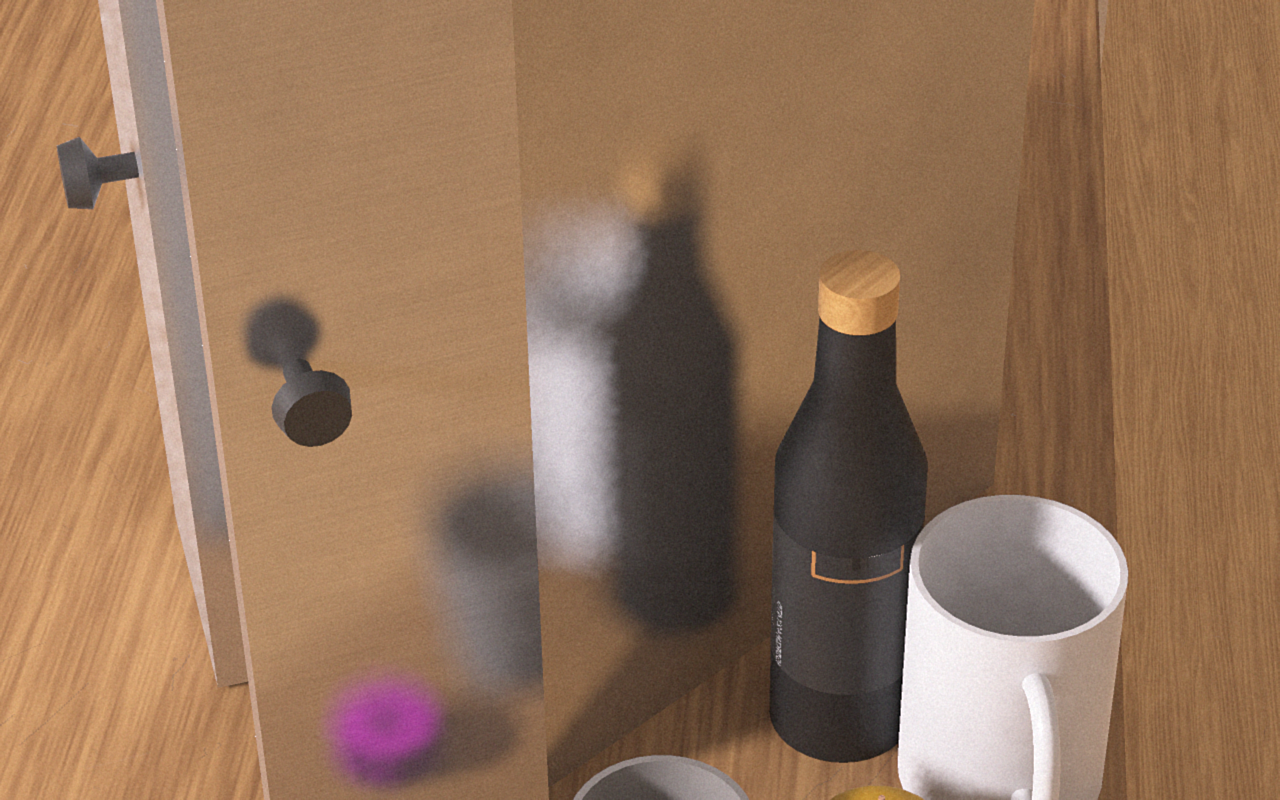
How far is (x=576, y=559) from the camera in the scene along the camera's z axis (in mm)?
1156

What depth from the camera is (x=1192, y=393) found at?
2378 mm

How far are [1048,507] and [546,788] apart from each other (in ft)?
0.76

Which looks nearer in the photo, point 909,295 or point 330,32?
point 330,32

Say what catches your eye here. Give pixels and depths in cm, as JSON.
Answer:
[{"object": "bottle", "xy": [846, 527], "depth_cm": 114.5}]

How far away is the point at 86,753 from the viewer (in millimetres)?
1238

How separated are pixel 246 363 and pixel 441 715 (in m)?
0.20

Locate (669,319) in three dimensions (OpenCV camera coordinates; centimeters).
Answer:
(1.1, -3.0, 112.5)

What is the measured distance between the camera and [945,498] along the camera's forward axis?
133.7 cm

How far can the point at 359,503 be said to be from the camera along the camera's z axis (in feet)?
3.52

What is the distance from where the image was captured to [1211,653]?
2.15 meters

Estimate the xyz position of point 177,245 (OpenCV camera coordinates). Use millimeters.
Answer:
(-174, -58, 1116)

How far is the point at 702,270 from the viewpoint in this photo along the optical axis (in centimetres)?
112.4

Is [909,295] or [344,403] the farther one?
[909,295]

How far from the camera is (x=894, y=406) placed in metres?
1.13

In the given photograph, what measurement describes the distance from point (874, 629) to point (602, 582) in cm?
11.0

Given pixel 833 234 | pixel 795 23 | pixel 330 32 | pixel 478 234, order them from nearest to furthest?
pixel 330 32 < pixel 478 234 < pixel 795 23 < pixel 833 234

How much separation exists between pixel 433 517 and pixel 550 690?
0.417 ft
